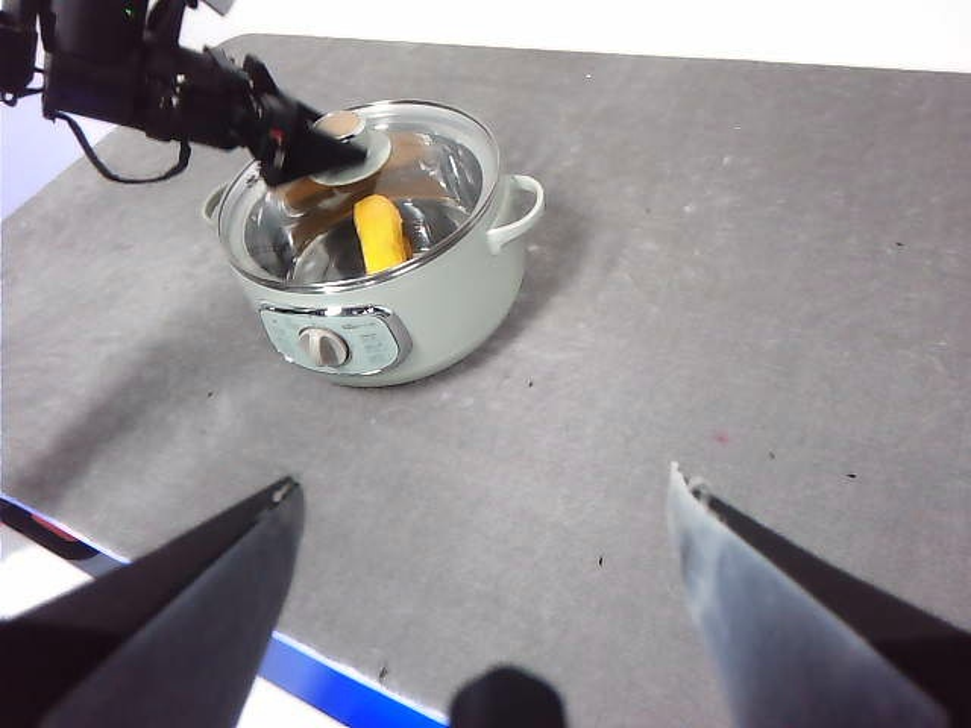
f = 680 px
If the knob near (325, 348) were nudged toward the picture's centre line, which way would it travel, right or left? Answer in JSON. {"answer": "right"}
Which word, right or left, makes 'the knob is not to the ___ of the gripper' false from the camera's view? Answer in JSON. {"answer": "left"}
